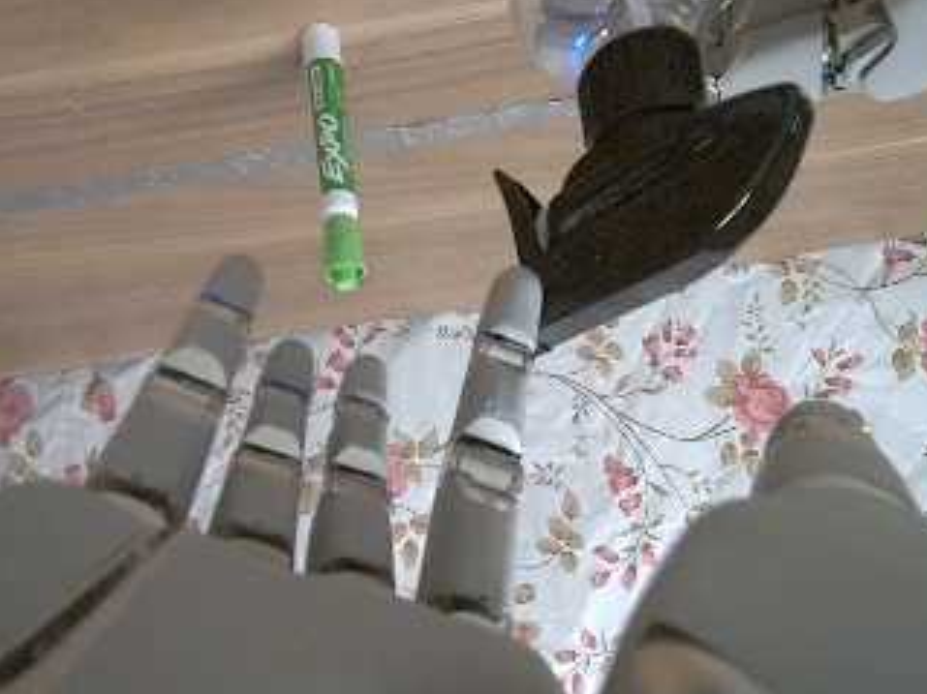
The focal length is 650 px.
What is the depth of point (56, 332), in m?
0.556
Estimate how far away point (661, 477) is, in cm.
61.8
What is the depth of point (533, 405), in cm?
63.4
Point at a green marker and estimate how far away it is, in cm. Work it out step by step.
Position in the image: (315, 39)
Edge pixels: (319, 23), (347, 289)
Size in pixels = sqrt((347 - 319)^2 + (289 - 23)^2) = 267 px
True size ≈ 12.2 cm
Distance = focal length * true size / size in pixels = 650 * 12.2 / 267 = 29.7 cm
